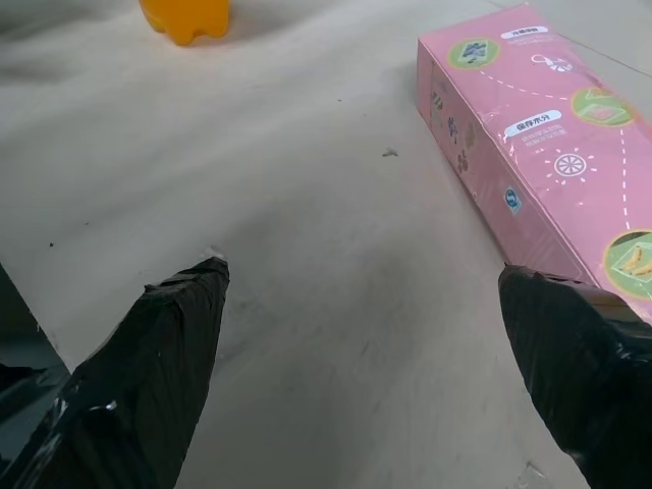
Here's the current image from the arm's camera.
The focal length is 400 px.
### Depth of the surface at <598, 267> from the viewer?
13 cm.

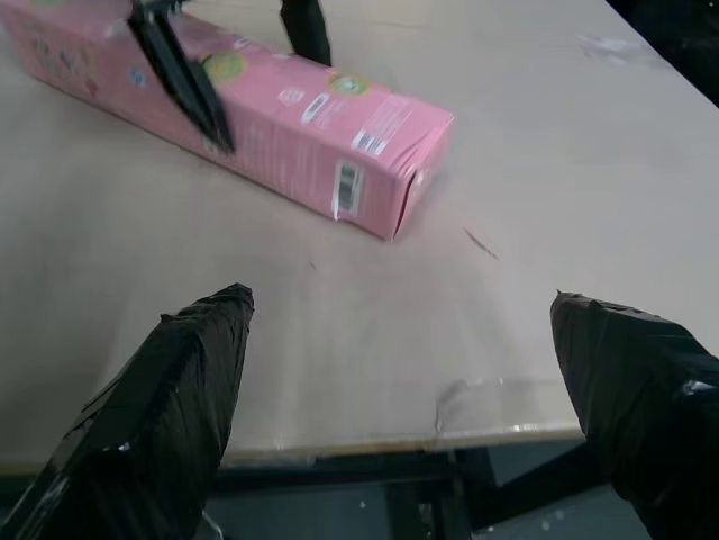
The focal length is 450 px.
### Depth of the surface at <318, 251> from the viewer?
20 cm.

